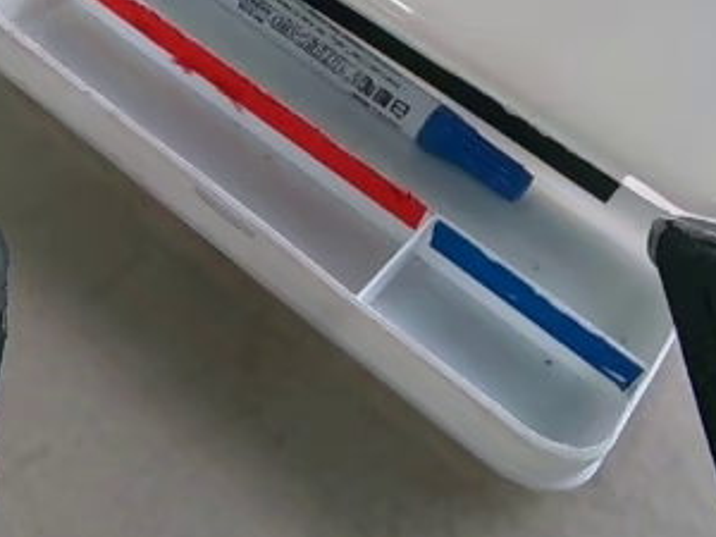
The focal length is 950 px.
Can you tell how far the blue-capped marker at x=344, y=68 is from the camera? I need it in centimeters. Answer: about 27.2 centimeters
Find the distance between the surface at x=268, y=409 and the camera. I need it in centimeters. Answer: about 21.1 centimeters
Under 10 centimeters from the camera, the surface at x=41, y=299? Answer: nope
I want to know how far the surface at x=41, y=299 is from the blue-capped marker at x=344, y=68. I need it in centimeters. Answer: about 11.4 centimeters
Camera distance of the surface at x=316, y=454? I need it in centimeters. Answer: about 20.9 centimeters
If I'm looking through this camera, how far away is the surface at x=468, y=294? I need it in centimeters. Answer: about 24.3 centimeters
